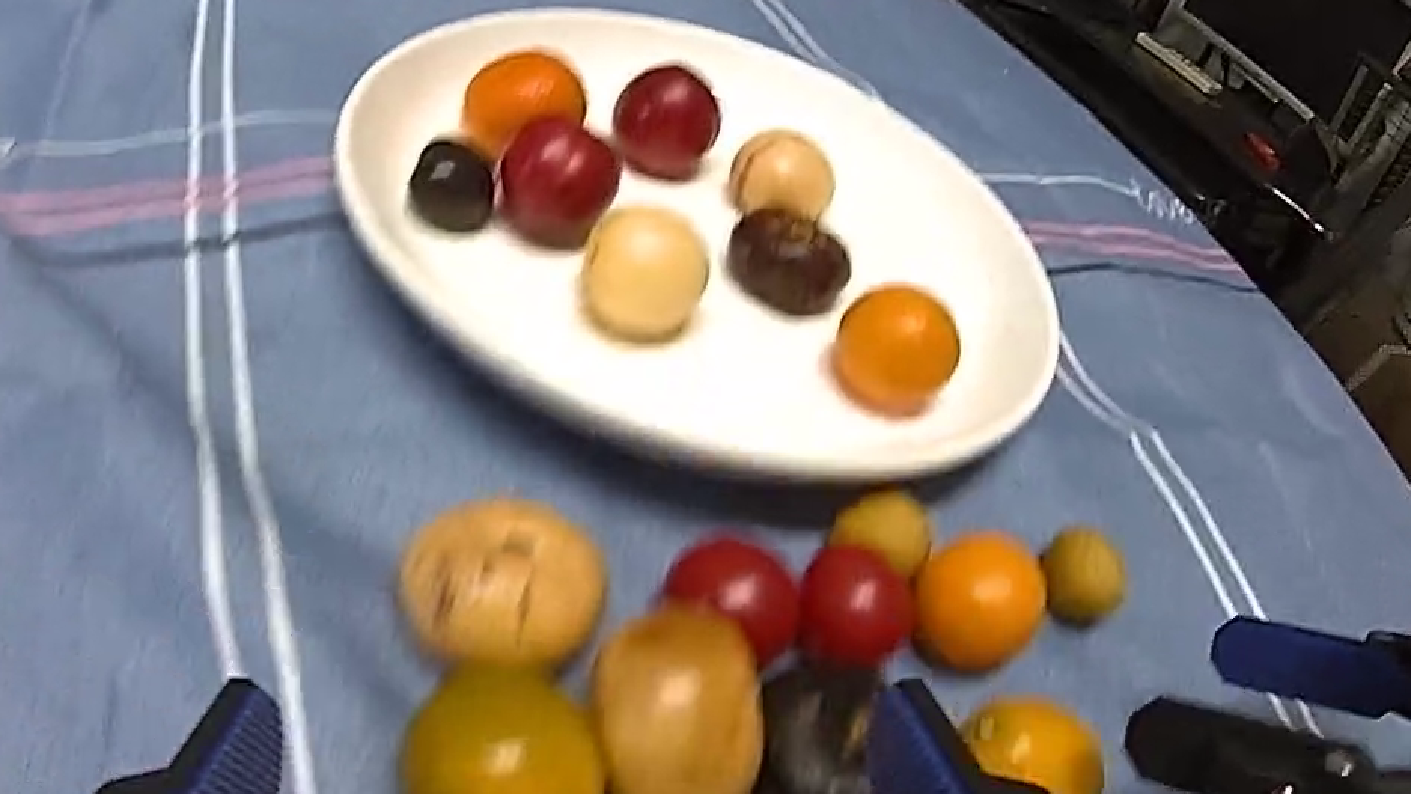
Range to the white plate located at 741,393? Around 272 mm.
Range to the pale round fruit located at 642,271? Around 258 mm.
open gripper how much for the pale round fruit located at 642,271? About 38 mm across.
